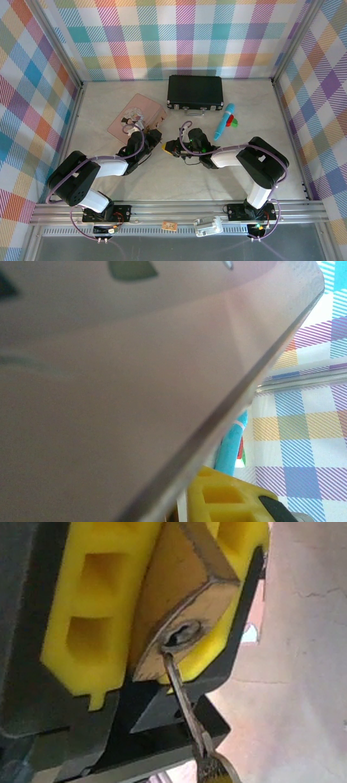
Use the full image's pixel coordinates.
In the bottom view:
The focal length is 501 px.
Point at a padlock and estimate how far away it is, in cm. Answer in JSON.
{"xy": [190, 581], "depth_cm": 8.6}
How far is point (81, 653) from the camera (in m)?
0.088
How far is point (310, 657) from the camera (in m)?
0.247
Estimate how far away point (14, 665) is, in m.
0.079
